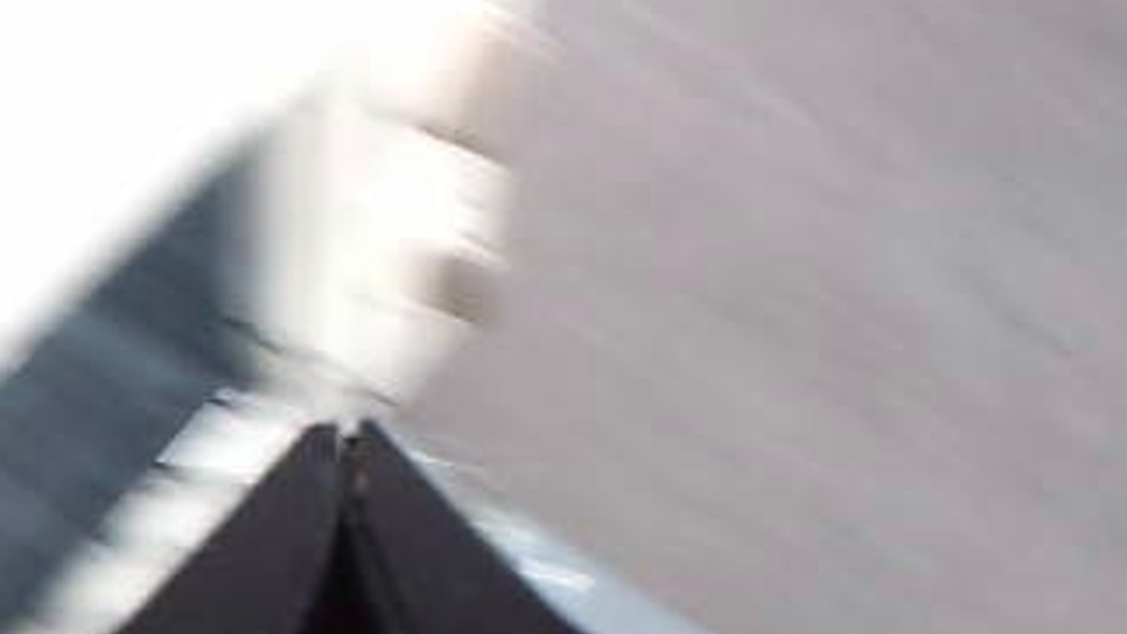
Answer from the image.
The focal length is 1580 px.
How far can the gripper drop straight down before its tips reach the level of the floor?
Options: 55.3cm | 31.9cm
31.9cm
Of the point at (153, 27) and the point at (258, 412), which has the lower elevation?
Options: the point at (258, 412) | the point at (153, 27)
the point at (258, 412)
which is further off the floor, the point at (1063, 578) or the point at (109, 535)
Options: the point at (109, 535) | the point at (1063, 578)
the point at (109, 535)
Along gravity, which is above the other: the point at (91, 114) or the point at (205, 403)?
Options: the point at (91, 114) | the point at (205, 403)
the point at (91, 114)
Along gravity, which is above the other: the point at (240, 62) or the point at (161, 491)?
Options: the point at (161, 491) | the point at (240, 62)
the point at (240, 62)
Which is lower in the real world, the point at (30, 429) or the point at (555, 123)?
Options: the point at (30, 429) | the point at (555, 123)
the point at (555, 123)
